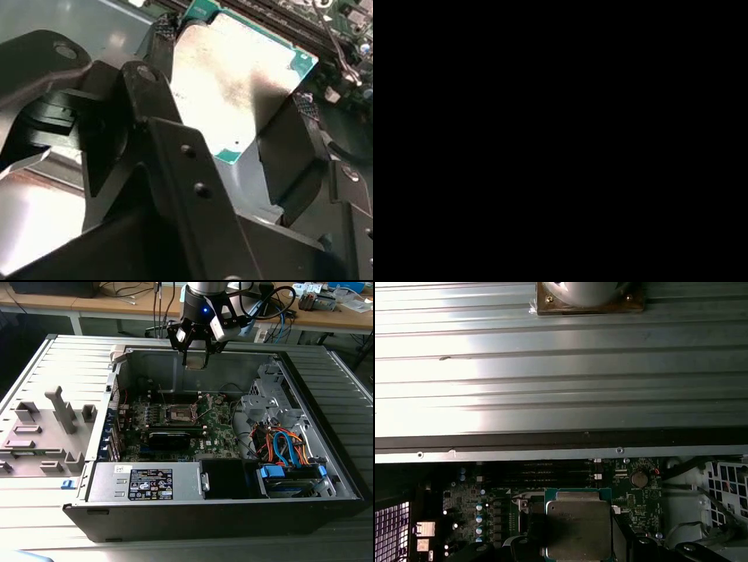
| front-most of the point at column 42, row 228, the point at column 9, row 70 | the point at column 9, row 70 |
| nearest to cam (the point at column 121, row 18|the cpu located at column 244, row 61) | the cpu located at column 244, row 61 |
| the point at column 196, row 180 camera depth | 8.2 cm |
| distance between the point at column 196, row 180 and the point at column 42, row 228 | 37.2 cm |
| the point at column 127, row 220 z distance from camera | 7.9 cm |
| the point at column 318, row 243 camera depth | 9.9 cm |
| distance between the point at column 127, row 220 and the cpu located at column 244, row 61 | 8.7 cm |
